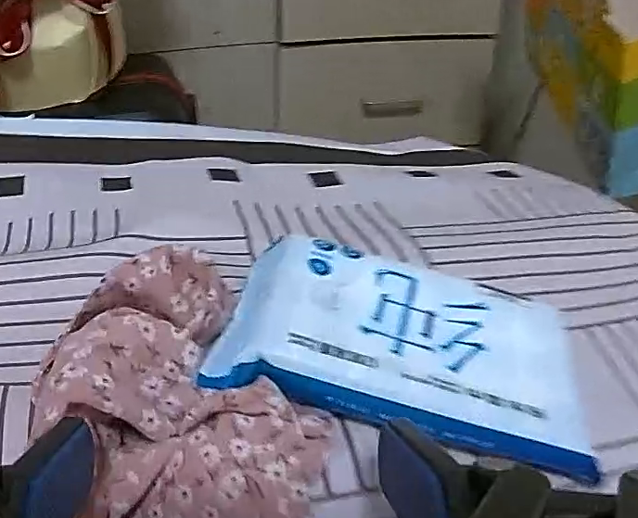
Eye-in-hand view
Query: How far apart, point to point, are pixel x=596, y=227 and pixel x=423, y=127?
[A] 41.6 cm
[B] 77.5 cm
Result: [B] 77.5 cm
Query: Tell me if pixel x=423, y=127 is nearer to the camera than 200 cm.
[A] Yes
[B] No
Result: [A] Yes
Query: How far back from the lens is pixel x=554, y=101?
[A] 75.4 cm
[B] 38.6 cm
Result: [A] 75.4 cm
